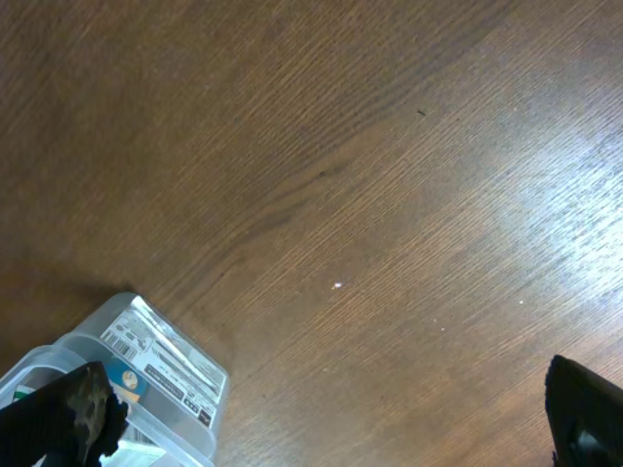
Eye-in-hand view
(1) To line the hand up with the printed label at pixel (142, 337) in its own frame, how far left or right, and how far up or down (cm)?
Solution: Left 11.3 centimetres, down 10.7 centimetres
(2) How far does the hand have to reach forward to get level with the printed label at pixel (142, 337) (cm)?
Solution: 15.0 centimetres
